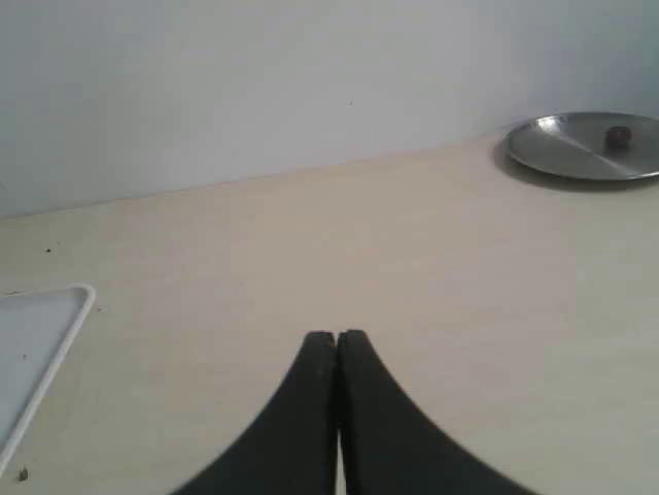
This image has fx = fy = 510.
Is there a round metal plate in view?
yep
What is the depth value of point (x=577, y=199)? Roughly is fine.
~53 cm
